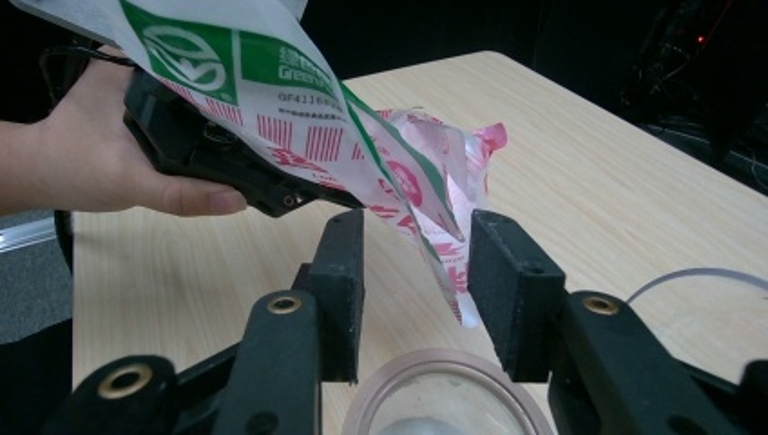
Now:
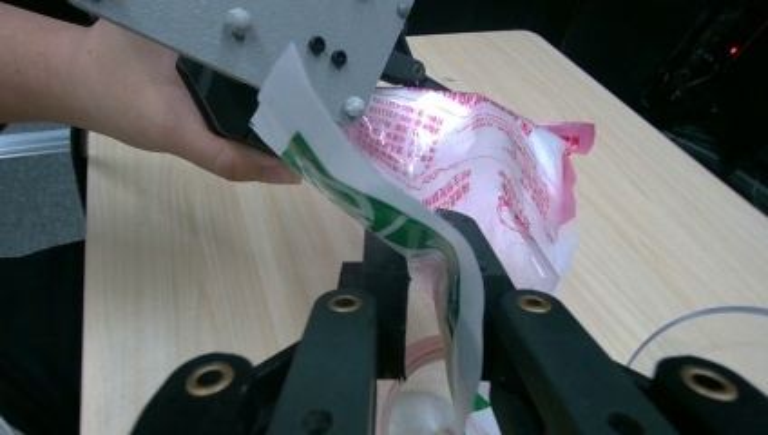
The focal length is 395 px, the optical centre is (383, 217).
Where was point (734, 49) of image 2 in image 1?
[701, 38]
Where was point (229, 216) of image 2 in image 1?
[213, 269]
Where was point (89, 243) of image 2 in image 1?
[77, 313]
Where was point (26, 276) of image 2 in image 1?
[22, 360]
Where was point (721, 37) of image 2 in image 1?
[685, 28]
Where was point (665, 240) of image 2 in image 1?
[653, 227]
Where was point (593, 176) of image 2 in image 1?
[571, 176]
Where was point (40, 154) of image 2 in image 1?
[46, 241]
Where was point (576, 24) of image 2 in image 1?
[543, 38]
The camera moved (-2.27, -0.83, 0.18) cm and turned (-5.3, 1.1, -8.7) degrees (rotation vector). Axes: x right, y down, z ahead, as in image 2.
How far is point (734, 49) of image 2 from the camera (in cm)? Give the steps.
Same point in image 1: (701, 38)
Lens distortion: small
With the camera's turn undone = (701, 38) rotated by (5.3, -1.1, 8.7) degrees = (728, 48)
Disparity in x = 728 - 734 = -6 px, too small to triangulate
Depth ≈ 152.0 cm
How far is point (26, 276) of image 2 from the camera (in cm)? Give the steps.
Same point in image 1: (22, 360)
Lens distortion: small
With the camera's turn undone = (22, 360) rotated by (5.3, -1.1, 8.7) degrees = (1, 266)
Disparity in x = 1 - 26 = -25 px
Pixels from centre = 1 - 383 = -382 px
Depth = (focal length × move right - pixels from centre × move ahead) / disparity = (395 × (-2.27) - (-382) × 0.18) / (-25) = (-896.65 - (-68.76)) / (-25) = -827.89 / (-25) = 33.1 cm
